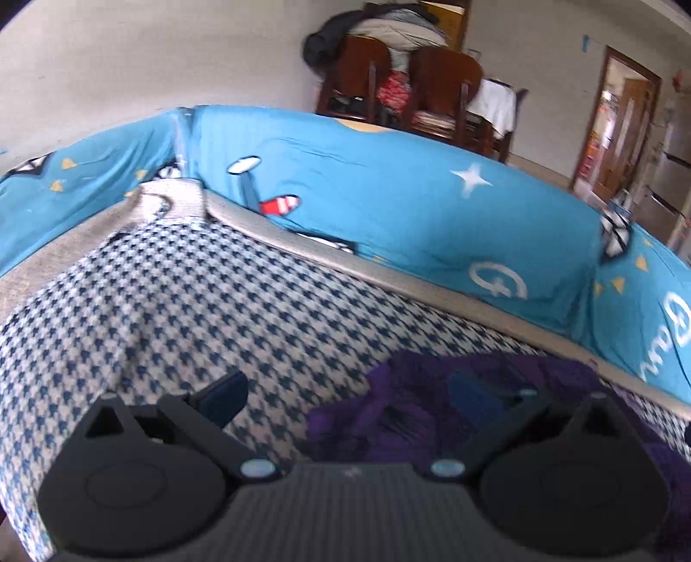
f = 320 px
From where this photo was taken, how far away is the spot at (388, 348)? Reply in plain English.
In this image, the depth of the spot at (388, 348) is roughly 33.6 cm.

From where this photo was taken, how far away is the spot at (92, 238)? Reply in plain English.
In this image, the depth of the spot at (92, 238) is roughly 37.6 cm.

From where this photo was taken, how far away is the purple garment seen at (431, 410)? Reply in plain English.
In this image, the depth of the purple garment seen at (431, 410) is roughly 24.3 cm.

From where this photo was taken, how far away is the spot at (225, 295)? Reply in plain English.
In this image, the depth of the spot at (225, 295) is roughly 36.2 cm.

